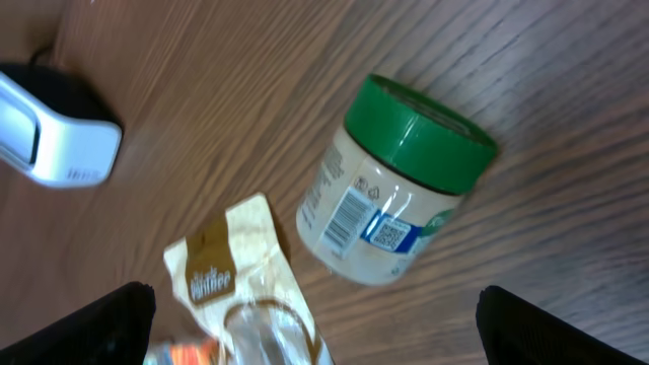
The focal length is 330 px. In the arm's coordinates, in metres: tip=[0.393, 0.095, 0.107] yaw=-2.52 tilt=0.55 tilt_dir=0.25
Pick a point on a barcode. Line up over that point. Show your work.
Barcode: at (355, 211)
Spot straight below the gripper: (385, 237)
Error right in the picture ≈ -0.013 m
Error up in the picture ≈ 0.012 m
Picture right, in the arm's axes = (cos(yaw), sin(yaw)) = (cos(-2.52), sin(-2.52)) = (-0.813, -0.582)
Picture up, in the arm's axes = (-sin(yaw), cos(yaw)) = (0.582, -0.813)
Move = error right · picture right + error up · picture up = -0.013 · (-0.813, -0.582) + 0.012 · (0.582, -0.813) = (0.018, -0.002) m
New position = tip + move = (0.393, 0.095) + (0.018, -0.002) = (0.411, 0.093) m
Distance to move = √(0.018² + (-0.002)²) = 0.018 m
Lined up already (within 0.02 m)? 0.018 < 0.02, so yes
